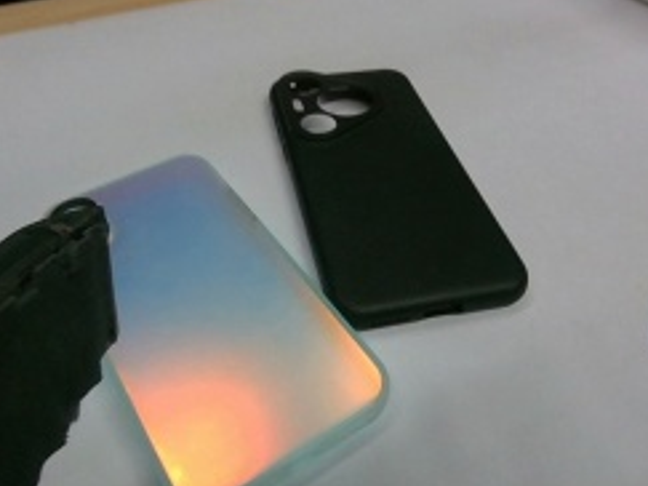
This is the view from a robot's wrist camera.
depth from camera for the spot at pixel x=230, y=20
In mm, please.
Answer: It's 381 millimetres away.
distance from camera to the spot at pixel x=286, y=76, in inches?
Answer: Somewhere near 12.1 inches.
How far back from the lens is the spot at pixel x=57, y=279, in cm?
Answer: Somewhere near 7.6 centimetres.
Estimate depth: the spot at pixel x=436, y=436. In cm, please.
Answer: Close to 18.3 centimetres.
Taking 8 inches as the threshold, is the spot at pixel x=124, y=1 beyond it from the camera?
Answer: Yes
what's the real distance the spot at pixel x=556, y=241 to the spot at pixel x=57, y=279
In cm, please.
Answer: Straight line: 21.4 centimetres.
